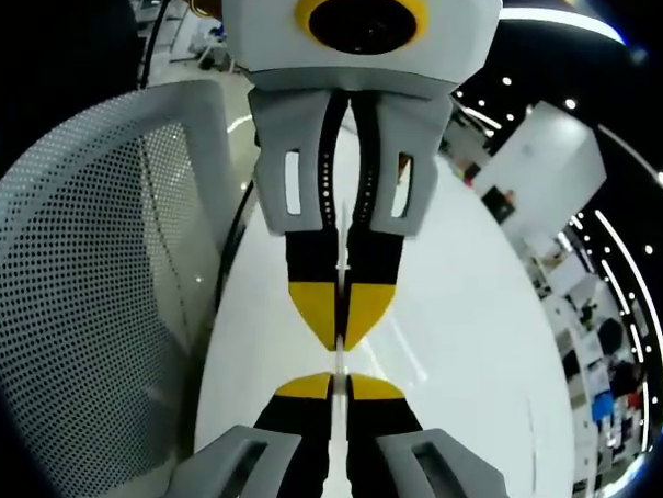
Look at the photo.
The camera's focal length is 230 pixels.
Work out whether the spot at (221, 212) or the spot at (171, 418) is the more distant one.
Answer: The spot at (221, 212)
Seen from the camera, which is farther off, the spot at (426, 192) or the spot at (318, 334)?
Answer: The spot at (318, 334)
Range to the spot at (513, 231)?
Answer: 190.9 centimetres
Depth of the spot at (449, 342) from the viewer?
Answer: 28.3 centimetres
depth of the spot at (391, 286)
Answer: 11.2 centimetres
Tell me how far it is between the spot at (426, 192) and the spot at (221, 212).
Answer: 19.8 centimetres
